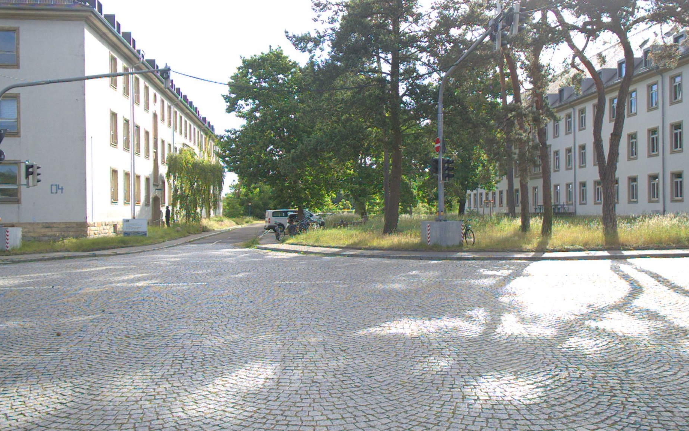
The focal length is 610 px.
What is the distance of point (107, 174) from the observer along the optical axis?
1467 inches

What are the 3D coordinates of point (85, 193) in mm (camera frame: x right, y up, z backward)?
(-14242, 1152, -33523)

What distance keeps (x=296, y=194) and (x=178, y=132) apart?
2347 centimetres

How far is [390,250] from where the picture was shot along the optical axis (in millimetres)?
23912

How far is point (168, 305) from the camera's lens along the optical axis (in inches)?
403

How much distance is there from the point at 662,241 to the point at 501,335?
60.6 ft

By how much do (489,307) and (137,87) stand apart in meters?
40.9

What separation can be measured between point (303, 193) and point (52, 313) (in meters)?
32.8

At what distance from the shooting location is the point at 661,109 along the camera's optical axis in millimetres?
46819

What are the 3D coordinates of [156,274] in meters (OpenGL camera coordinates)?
(-4.84, -1.44, -15.67)

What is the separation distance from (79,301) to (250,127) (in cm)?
3070

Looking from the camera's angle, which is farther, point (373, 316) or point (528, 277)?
point (528, 277)

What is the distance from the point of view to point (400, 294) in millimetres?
11568

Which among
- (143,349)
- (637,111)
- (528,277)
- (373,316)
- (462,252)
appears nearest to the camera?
(143,349)

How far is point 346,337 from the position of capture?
25.1 feet

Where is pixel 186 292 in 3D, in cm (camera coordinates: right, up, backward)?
(-317, -145, -1218)

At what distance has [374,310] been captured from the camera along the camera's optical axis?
9618 mm

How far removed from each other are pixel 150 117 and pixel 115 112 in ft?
32.2

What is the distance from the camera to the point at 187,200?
53.3m

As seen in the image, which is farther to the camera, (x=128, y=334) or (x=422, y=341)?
(x=128, y=334)

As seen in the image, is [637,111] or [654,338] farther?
[637,111]

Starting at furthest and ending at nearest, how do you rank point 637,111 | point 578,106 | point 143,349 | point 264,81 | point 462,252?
point 578,106, point 637,111, point 264,81, point 462,252, point 143,349

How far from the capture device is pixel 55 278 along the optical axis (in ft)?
49.3
